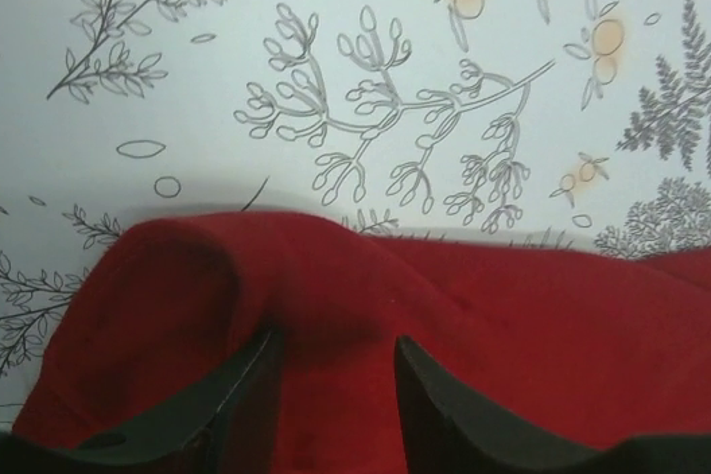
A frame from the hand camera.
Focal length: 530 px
Would the gripper have to move left or right to meet the red cloth seen at (605, 350)?
Options: left | right
right
Looking down the gripper's axis, how far ahead of the tips is the red cloth seen at (605, 350)?
Options: 4.0 cm | 2.8 cm
2.8 cm
